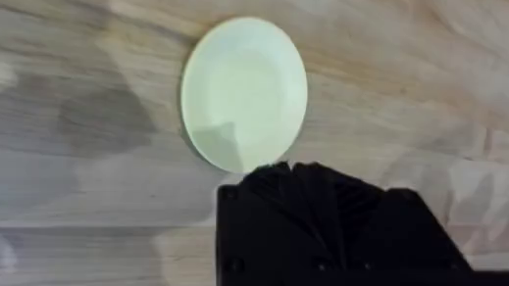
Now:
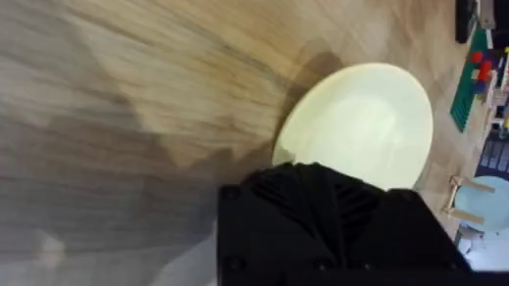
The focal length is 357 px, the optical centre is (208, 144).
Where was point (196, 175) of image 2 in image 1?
[107, 108]
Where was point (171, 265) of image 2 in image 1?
[95, 172]
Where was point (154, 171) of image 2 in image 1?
[65, 102]
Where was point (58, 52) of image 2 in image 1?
out of view
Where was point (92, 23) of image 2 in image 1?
out of view
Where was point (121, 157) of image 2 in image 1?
[35, 90]
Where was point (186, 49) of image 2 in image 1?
[77, 19]
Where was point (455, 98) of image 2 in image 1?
out of view
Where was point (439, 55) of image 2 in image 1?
[457, 5]
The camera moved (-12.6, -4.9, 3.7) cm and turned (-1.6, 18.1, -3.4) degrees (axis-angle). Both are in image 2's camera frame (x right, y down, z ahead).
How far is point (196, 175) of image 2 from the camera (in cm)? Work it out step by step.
In image 1: (107, 108)
Lens distortion: small
Corrected for the turn = (107, 108) rotated by (1.6, -18.1, 3.4) degrees = (-29, 81)
Parallax in x = -29 - 196 = -225 px
Pixels from centre = -29 - 208 = -237 px
Depth = (focal length · move right - pixels from centre · move ahead) / parallax = (357 · (-12.6) - (-237) · 3.7) / (-225) = (-4498.2 - (-876.9)) / (-225) = -3621.3 / (-225) = 16.1 cm
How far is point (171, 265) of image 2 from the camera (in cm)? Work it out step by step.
In image 1: (95, 172)
Lens distortion: small
Corrected for the turn = (95, 172) rotated by (1.6, -18.1, 3.4) degrees = (-49, 154)
Parallax in x = -49 - 171 = -220 px
Pixels from centre = -49 - 208 = -257 px
Depth = (focal length · move right - pixels from centre · move ahead) / parallax = (357 · (-12.6) - (-257) · 3.7) / (-220) = (-4498.2 - (-950.9)) / (-220) = -3547.3 / (-220) = 16.1 cm
